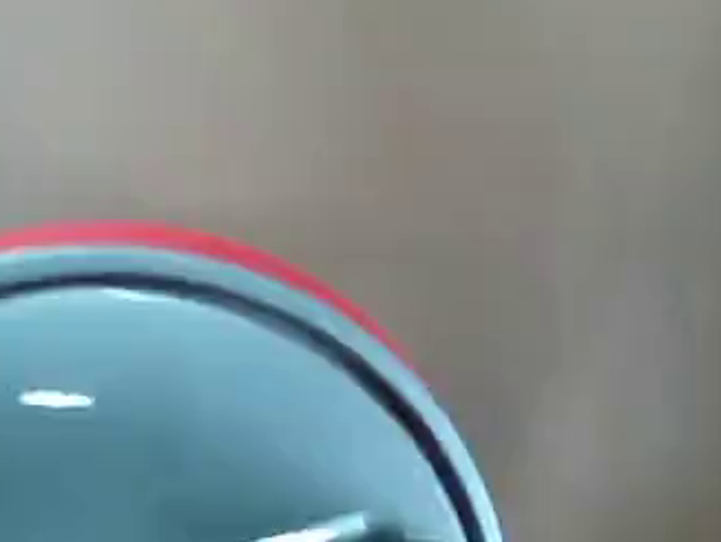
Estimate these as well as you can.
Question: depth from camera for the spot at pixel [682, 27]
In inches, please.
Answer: roughly 16.7in

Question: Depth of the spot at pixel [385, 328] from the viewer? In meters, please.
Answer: roughly 0.386m

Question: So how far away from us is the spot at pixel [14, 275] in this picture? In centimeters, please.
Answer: roughly 16.1cm

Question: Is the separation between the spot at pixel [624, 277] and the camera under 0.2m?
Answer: nope

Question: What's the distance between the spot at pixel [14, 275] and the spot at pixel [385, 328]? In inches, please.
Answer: roughly 9.4in

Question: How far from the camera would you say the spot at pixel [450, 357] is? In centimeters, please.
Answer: roughly 39.2cm

